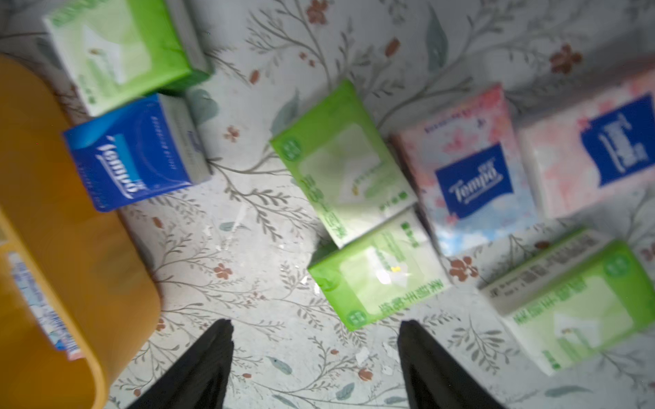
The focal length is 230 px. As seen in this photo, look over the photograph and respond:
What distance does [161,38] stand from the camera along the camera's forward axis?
0.393 feet

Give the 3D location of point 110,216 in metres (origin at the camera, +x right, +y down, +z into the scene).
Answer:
(-0.162, 0.008, 0.167)

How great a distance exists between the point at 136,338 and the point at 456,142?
24.6cm

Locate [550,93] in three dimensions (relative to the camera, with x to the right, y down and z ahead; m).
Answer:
(0.133, -0.062, 0.143)

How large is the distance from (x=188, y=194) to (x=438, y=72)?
7.39 inches

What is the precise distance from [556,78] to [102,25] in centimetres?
25.9

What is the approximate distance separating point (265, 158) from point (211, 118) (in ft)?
0.145

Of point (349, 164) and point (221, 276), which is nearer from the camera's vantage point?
point (349, 164)

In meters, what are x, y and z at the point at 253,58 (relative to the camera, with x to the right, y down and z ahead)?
(-0.048, -0.087, 0.145)

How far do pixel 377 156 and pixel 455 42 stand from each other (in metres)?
0.081

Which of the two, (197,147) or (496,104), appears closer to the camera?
(496,104)

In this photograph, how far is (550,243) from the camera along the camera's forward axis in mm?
166

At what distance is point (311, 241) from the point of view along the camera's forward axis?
0.176m

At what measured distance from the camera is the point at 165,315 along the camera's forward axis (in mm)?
204

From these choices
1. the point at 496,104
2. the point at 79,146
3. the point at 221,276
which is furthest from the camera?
the point at 221,276

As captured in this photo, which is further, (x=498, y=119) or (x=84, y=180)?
(x=84, y=180)

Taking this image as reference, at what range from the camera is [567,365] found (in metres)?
0.153

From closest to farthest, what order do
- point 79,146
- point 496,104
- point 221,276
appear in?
point 496,104 → point 79,146 → point 221,276

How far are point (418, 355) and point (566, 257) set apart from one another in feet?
0.484

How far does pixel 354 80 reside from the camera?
14.6 centimetres

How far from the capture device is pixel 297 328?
19.8 cm

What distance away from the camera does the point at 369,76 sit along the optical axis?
0.145 meters

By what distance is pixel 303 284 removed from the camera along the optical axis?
0.186m
